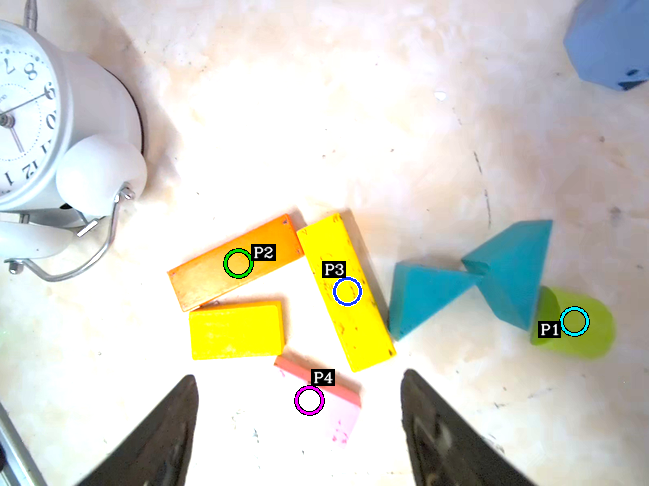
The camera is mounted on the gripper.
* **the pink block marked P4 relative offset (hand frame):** 0.9 centimeters right / 7.3 centimeters down / 4.9 centimeters forward
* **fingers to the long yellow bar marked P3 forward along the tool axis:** 7.7 centimeters
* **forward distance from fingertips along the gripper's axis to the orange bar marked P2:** 9.2 centimeters
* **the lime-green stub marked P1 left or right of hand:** Right
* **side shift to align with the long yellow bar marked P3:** 3.2 centimeters right
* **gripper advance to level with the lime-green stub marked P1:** 5.8 centimeters
